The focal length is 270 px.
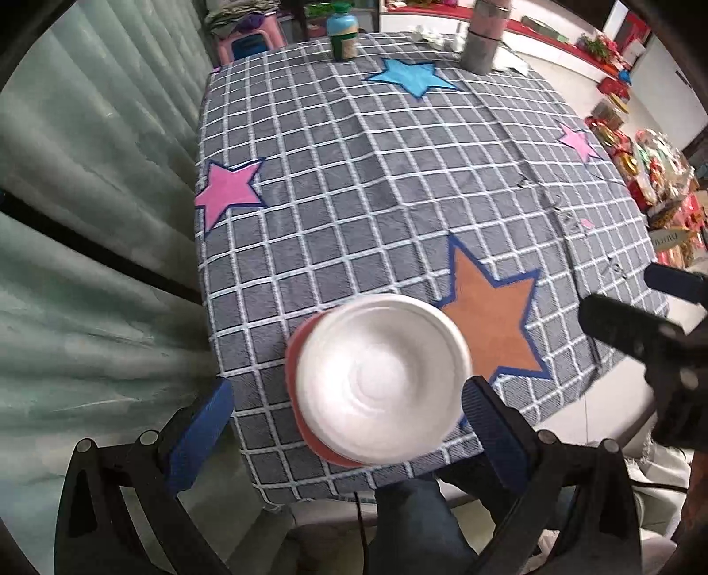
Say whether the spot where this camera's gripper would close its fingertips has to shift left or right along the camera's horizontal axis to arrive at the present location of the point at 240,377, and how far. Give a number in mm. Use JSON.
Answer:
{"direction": "left", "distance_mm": 108}

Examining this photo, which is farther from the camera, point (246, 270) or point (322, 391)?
point (246, 270)

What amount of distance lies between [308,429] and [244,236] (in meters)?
0.209

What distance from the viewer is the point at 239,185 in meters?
0.295

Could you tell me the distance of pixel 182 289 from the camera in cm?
58.3

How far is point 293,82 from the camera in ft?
1.099

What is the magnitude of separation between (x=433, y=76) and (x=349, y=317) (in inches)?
17.51

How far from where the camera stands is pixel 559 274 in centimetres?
26.3

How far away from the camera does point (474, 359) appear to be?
0.246 m

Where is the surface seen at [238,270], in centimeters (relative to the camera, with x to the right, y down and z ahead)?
(-11.9, -3.0, 26.9)

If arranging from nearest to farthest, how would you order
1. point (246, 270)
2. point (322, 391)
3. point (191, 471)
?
point (191, 471) < point (322, 391) < point (246, 270)

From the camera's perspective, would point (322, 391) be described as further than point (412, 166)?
No

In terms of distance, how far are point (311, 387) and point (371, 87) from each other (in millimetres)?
425

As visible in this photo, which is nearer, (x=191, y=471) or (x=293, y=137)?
(x=191, y=471)

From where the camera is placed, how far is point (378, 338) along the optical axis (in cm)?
21.7

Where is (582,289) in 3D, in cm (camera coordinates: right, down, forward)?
(30.1, -1.1, 25.7)

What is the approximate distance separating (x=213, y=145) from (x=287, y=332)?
29.7 cm

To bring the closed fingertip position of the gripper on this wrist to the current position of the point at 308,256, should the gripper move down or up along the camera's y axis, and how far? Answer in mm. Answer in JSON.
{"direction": "up", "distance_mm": 78}

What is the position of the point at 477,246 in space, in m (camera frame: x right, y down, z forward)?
(0.141, -0.059, 0.275)

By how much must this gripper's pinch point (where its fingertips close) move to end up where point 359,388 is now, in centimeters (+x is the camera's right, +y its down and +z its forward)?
(0.8, 3.8, 8.1)

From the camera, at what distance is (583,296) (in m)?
0.256

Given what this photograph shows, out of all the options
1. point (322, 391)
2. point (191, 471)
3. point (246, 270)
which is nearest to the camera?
point (191, 471)

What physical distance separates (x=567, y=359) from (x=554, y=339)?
35 millimetres

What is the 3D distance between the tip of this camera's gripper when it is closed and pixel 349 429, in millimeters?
87

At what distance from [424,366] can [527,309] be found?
15.0 centimetres

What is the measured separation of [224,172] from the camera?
301 mm

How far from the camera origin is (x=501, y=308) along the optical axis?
0.843ft
